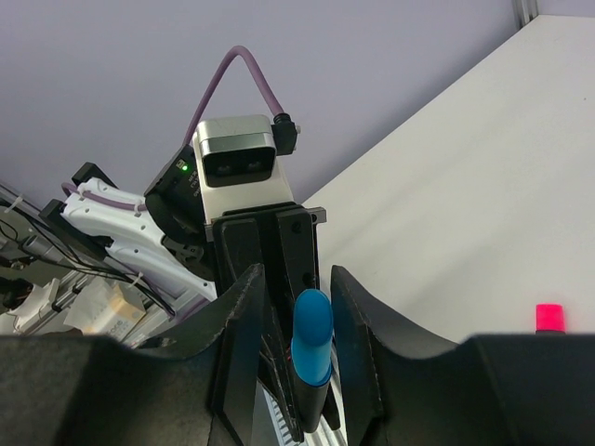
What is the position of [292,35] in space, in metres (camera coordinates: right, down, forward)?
(-0.016, -0.351, 0.664)

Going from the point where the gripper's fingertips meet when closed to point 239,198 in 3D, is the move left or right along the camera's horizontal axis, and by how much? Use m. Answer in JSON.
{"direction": "left", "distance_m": 0.038}

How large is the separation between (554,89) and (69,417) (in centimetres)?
79.0

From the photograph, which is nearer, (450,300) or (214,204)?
(214,204)

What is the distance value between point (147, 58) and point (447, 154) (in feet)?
1.81

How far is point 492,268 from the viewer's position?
19.30 inches

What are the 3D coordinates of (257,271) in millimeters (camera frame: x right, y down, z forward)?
(-16, 17, 135)

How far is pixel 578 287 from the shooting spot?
1.375 ft

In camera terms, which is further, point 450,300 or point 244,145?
point 450,300

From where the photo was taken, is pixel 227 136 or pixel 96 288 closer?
pixel 227 136

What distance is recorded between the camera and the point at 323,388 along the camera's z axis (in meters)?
0.17

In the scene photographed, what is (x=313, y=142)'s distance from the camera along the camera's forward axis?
2.596 feet

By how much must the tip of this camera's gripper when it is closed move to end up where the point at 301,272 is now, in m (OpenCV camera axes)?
(0.002, 0.008, 0.073)

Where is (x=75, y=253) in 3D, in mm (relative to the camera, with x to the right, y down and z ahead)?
(-444, 52, 710)

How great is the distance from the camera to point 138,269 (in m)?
0.79

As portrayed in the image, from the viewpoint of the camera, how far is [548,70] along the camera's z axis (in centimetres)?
65.9

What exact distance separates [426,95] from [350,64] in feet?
0.69

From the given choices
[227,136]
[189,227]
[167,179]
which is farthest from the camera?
[189,227]

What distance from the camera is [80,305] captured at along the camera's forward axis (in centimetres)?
85.2

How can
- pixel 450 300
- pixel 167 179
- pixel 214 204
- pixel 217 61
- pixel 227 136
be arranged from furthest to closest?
1. pixel 217 61
2. pixel 450 300
3. pixel 167 179
4. pixel 214 204
5. pixel 227 136

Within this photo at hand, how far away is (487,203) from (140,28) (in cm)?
61.6

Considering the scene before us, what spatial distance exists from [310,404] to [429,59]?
2.634 ft

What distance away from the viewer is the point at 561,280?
0.43 m

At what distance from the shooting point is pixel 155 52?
0.60 metres

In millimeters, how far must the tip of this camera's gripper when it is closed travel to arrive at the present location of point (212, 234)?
87

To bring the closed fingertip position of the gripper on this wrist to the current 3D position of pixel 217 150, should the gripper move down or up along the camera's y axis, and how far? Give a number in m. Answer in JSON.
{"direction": "up", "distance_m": 0.061}

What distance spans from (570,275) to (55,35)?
79.1cm
